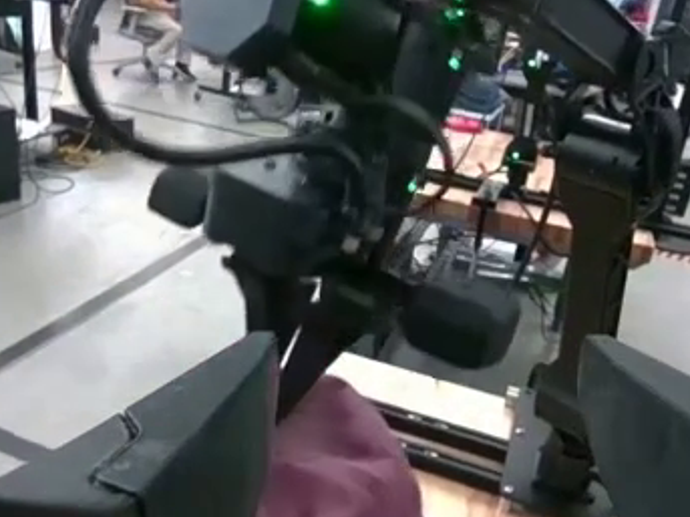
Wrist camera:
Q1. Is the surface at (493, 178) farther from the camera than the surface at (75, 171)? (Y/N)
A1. N.

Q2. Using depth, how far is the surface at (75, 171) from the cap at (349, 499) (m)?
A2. ~3.97 m.

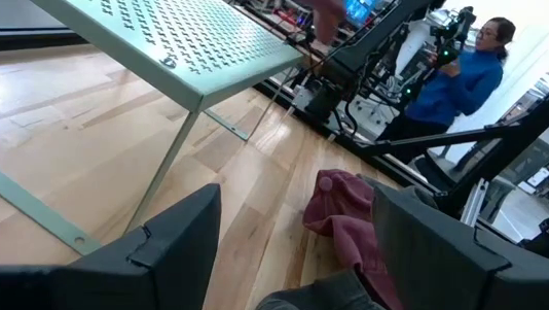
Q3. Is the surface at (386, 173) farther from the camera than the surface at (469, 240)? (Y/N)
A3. Y.

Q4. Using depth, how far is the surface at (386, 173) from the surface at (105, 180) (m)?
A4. ~0.64 m.

